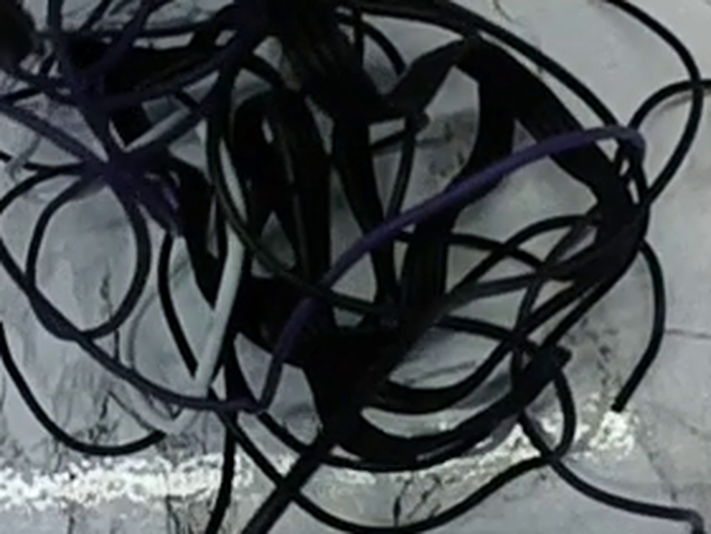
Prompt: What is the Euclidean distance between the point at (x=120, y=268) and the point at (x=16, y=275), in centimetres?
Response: roughly 2.7 cm

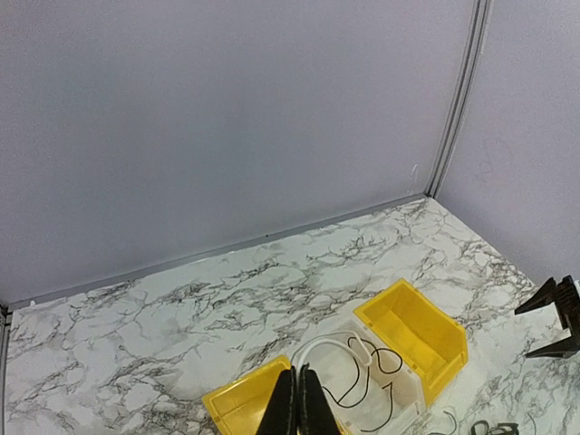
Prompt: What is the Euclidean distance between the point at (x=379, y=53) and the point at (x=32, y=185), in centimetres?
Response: roughly 68.3 cm

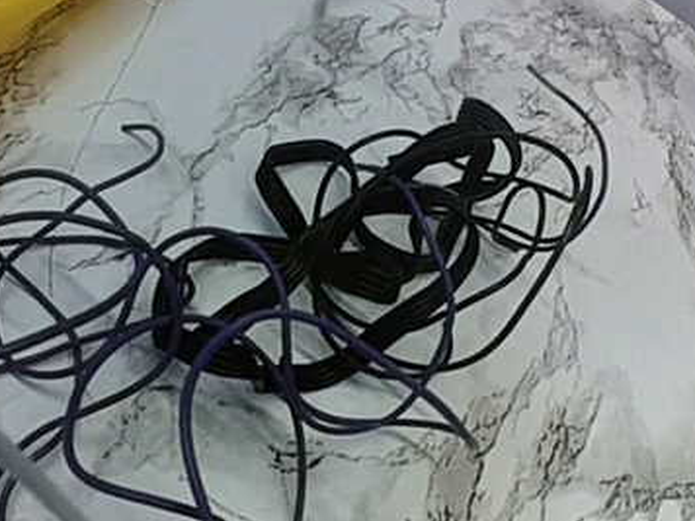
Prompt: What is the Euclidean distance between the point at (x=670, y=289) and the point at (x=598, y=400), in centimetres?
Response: roughly 7.5 cm

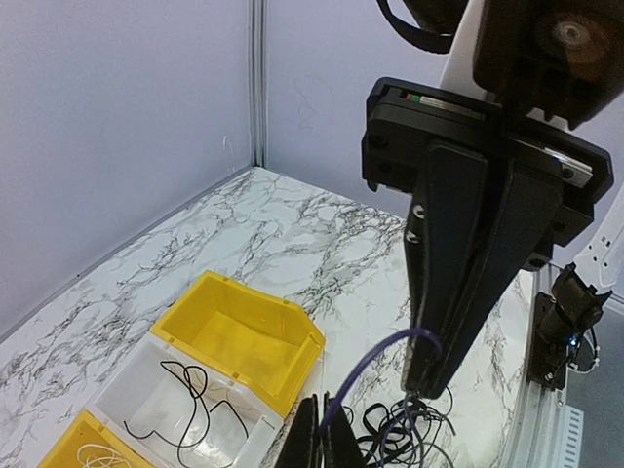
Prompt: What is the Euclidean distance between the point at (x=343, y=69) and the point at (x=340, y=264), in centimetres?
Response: roughly 40.4 cm

